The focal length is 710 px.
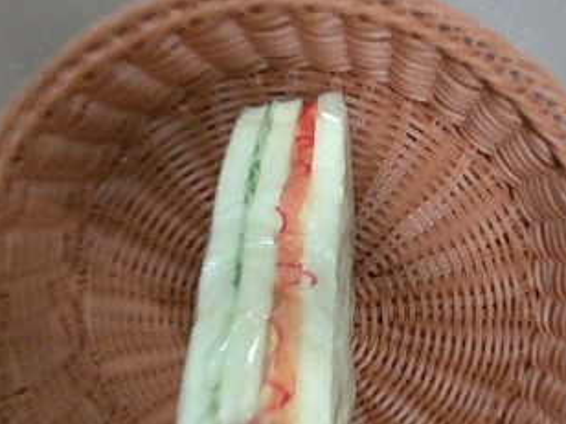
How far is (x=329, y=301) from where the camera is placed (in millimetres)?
244

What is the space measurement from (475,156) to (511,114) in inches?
1.56

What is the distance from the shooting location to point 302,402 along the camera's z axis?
0.225 meters

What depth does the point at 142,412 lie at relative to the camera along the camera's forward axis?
35.3cm

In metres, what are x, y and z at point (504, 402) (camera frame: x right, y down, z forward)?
(0.104, 0.090, 0.325)

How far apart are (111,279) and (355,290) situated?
11.5 centimetres

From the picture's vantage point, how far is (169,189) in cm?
33.5

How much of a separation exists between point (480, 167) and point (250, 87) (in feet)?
0.352

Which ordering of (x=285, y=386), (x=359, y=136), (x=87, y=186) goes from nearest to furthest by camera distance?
(x=285, y=386)
(x=359, y=136)
(x=87, y=186)

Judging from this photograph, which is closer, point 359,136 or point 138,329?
point 359,136

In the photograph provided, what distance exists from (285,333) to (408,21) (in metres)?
0.124

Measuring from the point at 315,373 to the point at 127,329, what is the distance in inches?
5.63

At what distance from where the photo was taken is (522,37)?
1.016ft

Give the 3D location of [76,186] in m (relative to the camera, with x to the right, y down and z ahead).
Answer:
(-0.092, -0.011, 0.330)

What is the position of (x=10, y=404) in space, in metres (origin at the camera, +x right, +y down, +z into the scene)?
(-0.121, 0.086, 0.327)

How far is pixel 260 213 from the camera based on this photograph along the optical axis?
10.34 inches

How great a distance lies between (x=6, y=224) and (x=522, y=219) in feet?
0.739

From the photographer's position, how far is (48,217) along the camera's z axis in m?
0.329

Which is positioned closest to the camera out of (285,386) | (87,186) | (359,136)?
(285,386)

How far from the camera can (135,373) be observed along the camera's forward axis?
0.350 metres

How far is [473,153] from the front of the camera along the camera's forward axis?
0.310 meters

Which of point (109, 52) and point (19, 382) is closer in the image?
point (109, 52)

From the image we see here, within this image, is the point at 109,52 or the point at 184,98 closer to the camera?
the point at 109,52
